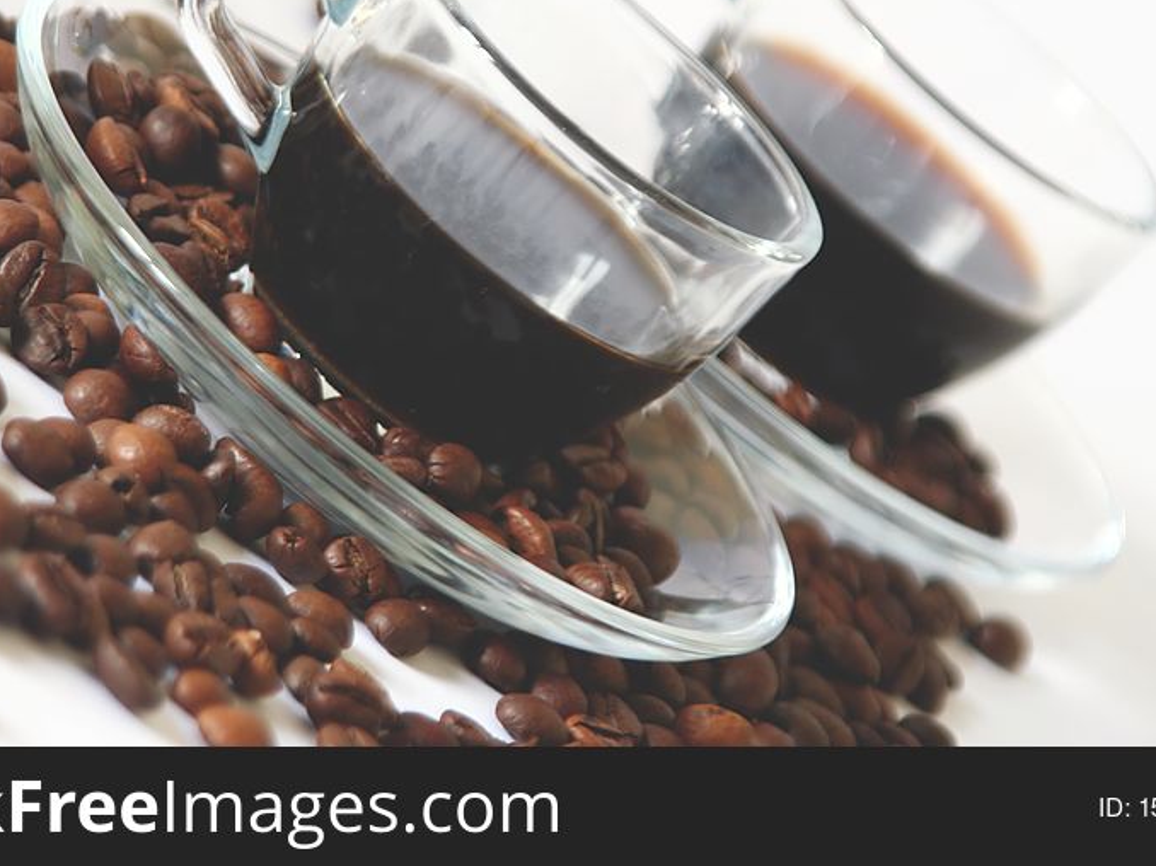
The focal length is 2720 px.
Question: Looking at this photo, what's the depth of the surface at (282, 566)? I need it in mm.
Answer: 340 millimeters

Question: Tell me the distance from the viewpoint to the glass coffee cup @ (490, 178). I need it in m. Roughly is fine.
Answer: 0.34 meters

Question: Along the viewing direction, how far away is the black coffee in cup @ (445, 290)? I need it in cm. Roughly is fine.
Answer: 34 centimeters

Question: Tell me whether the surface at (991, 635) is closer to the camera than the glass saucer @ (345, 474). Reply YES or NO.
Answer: NO

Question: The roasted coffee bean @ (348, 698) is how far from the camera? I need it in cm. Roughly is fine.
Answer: 33 centimeters

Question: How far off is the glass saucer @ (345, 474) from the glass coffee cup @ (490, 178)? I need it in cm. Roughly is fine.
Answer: 4 centimeters

